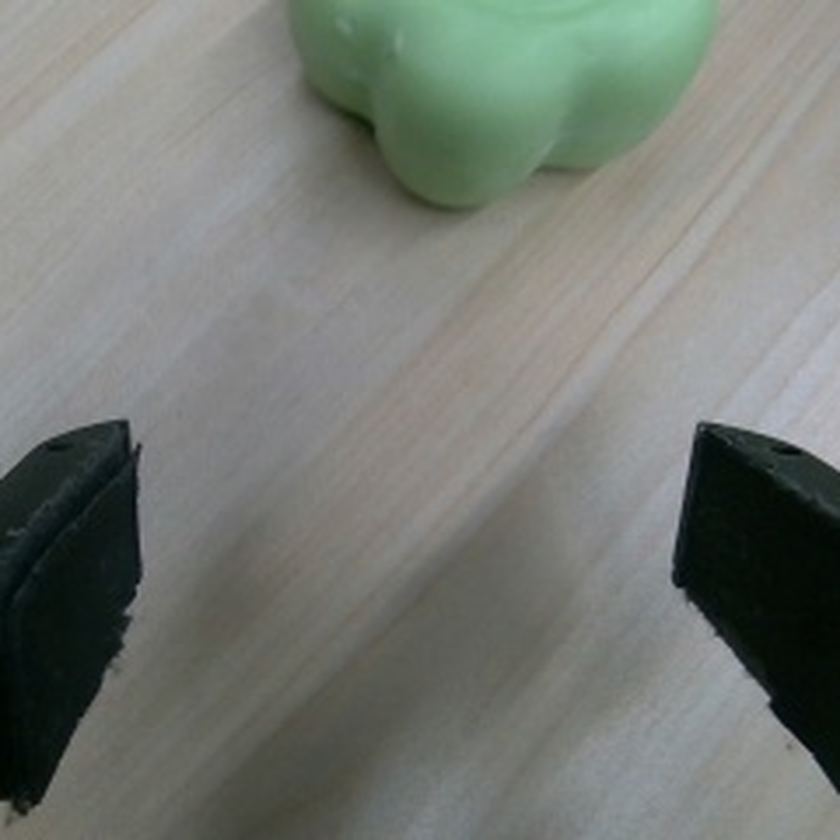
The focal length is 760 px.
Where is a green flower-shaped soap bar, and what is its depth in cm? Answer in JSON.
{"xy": [498, 89], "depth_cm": 10.5}
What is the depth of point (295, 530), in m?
0.126
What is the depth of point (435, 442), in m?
0.129
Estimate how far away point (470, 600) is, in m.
0.124
